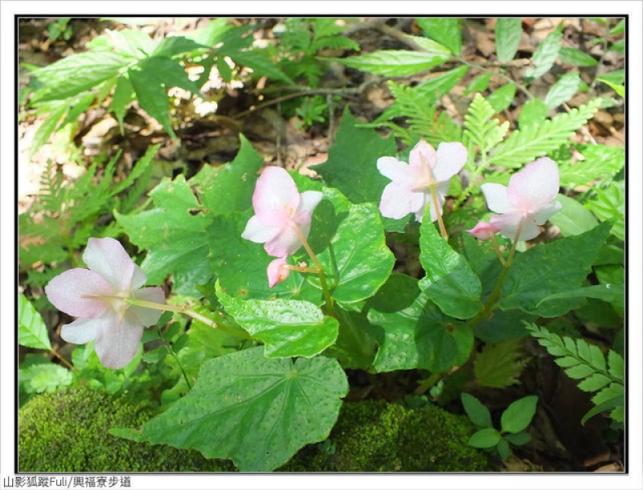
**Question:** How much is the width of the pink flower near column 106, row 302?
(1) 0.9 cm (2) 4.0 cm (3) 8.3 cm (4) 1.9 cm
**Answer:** 2

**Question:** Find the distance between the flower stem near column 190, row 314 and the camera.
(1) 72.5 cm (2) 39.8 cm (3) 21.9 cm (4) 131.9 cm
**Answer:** 3

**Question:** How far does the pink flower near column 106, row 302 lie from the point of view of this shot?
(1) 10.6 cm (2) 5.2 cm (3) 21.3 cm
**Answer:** 3

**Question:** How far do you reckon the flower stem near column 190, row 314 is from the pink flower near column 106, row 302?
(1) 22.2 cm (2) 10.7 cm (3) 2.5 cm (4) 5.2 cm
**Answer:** 3

